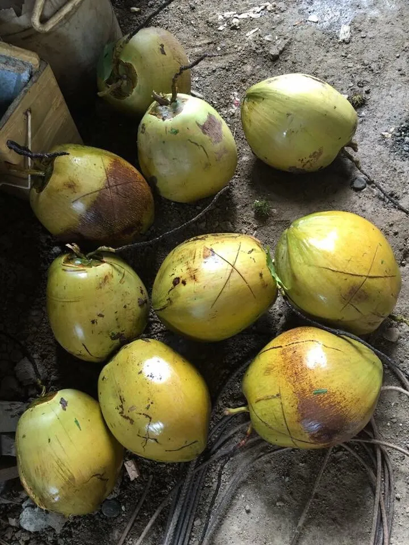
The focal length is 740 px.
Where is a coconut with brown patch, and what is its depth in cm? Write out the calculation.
Location: (312, 389)
Opposite edges: (226, 410), (382, 373)
Size in the image = √((382 - 226)² + (410 - 373)²) = 160 px
Real size ≈ 24.1 cm
Distance from the camera = focal length × real size / size in the image = 740 × 24.1 / 160 = 111.5 cm
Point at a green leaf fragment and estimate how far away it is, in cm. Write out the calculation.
Location: (273, 269)
Opposite edges: (267, 246), (284, 290)
Size in the image = √((284 - 267)² + (290 - 246)²) = 47 px
Real size ≈ 7.5 cm
Distance from the camera = focal length × real size / size in the image = 740 × 7.5 / 47 = 118.1 cm
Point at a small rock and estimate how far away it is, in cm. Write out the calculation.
Location: (41, 520)
Opposite edges: (20, 518), (65, 523)
Size in the image = √((65 - 20)² + (523 - 518)²) = 45 px
Real size ≈ 7.7 cm
Distance from the camera = focal length × real size / size in the image = 740 × 7.7 / 45 = 126.6 cm
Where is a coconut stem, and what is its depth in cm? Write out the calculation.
Location: (30, 153)
Opposite edges: (7, 146), (69, 154)
Size in the image = √((69 - 7)² + (154 - 146)²) = 63 px
Real size ≈ 9.6 cm
Distance from the camera = focal length × real size / size in the image = 740 × 9.6 / 63 = 112.8 cm
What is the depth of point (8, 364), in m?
1.308
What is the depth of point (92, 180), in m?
1.188
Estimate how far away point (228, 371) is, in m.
1.290
